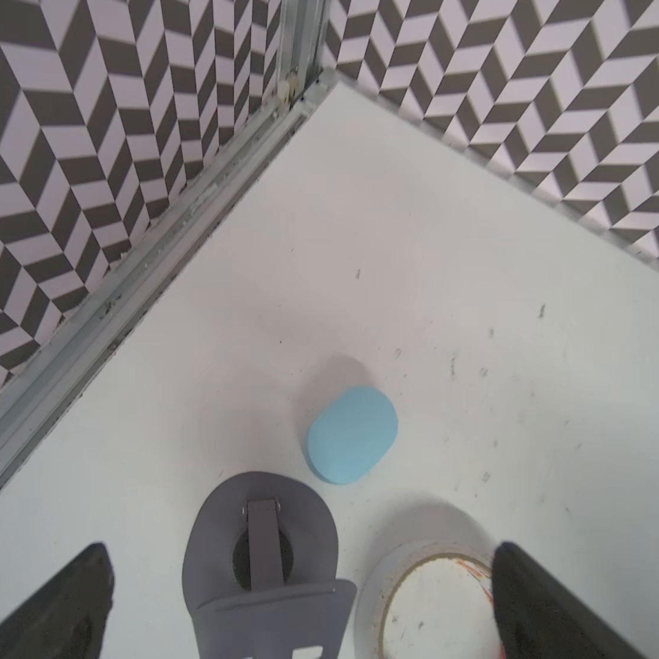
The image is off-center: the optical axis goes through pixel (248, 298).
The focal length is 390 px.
Give the 3D coordinates of the white tape roll relative to the camera origin, in centimeters, with the axis convention x right, y up, z backward.

(7.9, -14.0, -22.6)

